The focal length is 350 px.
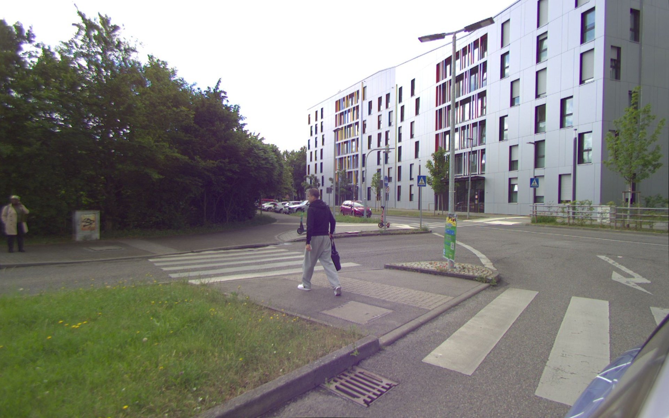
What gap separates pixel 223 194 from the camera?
21.5 m

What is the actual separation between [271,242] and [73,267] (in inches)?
279

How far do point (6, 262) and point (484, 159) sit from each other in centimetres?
3669

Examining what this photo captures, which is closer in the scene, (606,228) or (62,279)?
(62,279)

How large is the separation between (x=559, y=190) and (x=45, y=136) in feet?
104

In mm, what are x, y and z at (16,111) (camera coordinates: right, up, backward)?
(-10909, 3131, -12028)

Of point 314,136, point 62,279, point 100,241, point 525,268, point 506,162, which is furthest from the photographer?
point 314,136

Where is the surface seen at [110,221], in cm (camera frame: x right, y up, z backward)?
(-1004, -74, -1581)

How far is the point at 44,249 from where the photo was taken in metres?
10.7

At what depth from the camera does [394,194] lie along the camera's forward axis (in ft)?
171

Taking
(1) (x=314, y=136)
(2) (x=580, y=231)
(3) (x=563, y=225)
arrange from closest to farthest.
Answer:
(2) (x=580, y=231) → (3) (x=563, y=225) → (1) (x=314, y=136)

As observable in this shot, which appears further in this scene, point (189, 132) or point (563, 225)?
point (563, 225)

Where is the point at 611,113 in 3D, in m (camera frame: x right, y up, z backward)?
(19.26, 6.05, -23.68)

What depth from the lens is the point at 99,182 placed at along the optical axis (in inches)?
657

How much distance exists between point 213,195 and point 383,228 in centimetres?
1132

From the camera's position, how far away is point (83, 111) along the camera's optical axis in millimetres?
12376

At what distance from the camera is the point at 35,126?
36.5 feet

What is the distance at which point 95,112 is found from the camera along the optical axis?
1256 centimetres

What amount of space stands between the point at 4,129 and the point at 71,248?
15.4 ft

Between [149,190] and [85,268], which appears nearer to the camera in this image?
[85,268]

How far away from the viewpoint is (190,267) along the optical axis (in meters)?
8.49

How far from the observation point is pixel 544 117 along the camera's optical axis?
29.7m

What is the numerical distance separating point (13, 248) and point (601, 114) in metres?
32.1
